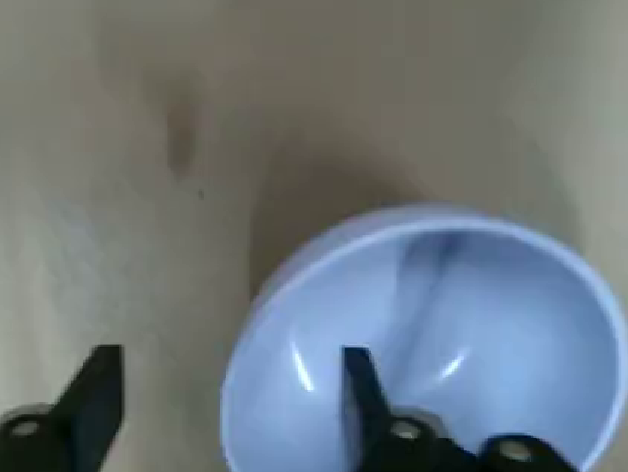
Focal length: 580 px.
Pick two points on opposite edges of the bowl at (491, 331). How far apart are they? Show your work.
Actual size ≈ 14.0 cm
Opposite edges: (222, 396), (621, 312)
Size in the image = √((621 − 222)² + (396 − 312)²) = 408 px
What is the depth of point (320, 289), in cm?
23.4
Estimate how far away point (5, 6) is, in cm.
20.5
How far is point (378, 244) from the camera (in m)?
0.230
